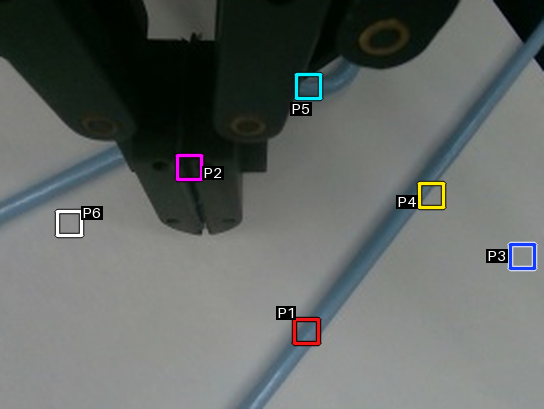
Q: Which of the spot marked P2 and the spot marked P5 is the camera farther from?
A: the spot marked P5
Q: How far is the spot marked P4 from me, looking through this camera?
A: 0.126 m
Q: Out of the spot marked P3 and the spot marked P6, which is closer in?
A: the spot marked P6
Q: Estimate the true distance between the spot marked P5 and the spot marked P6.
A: 0.069 m
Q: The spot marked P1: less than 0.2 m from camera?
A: yes
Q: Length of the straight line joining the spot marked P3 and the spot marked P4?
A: 0.035 m
